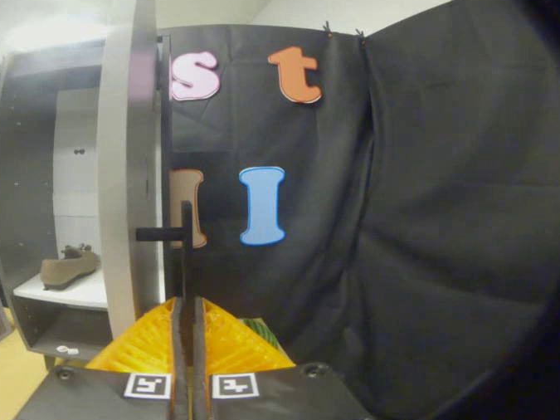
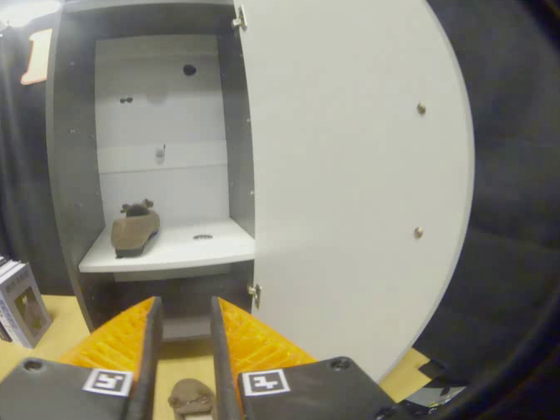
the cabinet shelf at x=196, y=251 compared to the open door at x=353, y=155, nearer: The open door
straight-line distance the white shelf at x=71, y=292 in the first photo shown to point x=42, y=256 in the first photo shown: 20.7 centimeters
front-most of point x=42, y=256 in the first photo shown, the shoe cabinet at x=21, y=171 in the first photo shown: The shoe cabinet at x=21, y=171 in the first photo shown
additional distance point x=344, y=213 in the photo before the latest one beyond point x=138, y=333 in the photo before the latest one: 92.8 centimeters
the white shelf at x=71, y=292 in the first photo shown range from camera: 43.3 centimeters
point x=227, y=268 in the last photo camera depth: 80.6 centimeters
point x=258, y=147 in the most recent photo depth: 43.3 centimeters
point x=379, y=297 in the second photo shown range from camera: 23.2 centimeters
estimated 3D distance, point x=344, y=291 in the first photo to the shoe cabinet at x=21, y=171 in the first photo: 119.9 centimeters
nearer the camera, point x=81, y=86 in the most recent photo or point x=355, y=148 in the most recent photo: Point x=355, y=148 in the most recent photo
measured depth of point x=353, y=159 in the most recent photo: 25.2 centimeters
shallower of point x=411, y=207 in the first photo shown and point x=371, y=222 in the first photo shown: Point x=411, y=207 in the first photo shown
